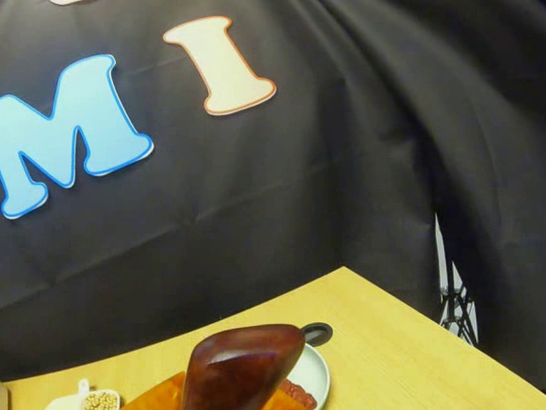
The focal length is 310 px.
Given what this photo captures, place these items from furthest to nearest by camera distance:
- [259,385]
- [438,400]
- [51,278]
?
[51,278] → [438,400] → [259,385]

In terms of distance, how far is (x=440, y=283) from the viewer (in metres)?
0.73

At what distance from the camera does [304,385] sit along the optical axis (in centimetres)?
29.1

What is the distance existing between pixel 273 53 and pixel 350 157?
1.064ft

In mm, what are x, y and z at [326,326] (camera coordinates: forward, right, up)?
(410, 85, -196)

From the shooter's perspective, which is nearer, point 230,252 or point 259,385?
point 259,385

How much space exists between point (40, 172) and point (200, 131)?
0.34 metres

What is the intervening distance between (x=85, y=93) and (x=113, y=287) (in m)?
0.47

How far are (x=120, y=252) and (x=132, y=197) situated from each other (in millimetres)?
126

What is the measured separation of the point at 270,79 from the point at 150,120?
28.0 centimetres

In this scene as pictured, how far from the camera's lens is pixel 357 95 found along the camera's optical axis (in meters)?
0.66

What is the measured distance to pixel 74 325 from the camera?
49.2 cm

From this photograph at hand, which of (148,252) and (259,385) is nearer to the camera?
(259,385)

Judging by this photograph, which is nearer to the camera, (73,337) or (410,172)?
(73,337)

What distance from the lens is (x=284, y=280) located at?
2.119 ft

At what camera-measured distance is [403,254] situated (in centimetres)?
68.0

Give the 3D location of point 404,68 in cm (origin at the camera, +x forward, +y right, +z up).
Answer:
(58.3, 31.5, 35.8)

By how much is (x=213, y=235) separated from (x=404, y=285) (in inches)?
19.22

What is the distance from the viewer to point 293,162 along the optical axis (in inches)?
25.14

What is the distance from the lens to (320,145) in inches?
25.83

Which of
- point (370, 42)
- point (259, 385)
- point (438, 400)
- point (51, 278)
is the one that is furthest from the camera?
point (370, 42)

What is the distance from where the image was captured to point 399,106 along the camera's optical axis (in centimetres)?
63.9

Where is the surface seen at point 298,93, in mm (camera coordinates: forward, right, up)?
(648, 69, 284)
